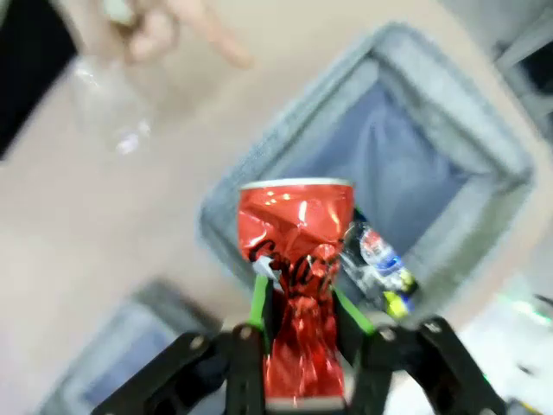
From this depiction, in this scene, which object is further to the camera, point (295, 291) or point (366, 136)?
point (366, 136)

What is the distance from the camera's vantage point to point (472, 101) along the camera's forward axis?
0.830 ft

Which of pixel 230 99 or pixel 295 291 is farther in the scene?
pixel 230 99

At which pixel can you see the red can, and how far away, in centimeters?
(294, 234), 12.1 centimeters

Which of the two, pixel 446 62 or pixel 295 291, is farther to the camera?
pixel 446 62

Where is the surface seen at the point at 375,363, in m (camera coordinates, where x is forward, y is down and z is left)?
(0.090, 0.048, -0.031)

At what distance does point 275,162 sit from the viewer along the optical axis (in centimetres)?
31.5

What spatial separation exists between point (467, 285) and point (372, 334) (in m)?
0.193

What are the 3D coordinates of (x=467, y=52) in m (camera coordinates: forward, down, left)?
(0.332, -0.218, -0.256)

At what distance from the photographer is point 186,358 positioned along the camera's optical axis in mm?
96

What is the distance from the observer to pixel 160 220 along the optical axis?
1.101 ft

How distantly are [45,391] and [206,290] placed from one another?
0.358 metres

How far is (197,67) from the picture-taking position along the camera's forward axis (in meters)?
0.334

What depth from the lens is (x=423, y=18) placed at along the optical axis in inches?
13.13

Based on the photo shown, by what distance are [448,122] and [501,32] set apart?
1.691m

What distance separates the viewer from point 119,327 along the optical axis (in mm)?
322

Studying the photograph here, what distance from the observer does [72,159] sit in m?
0.335

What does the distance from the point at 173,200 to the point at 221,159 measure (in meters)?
0.071
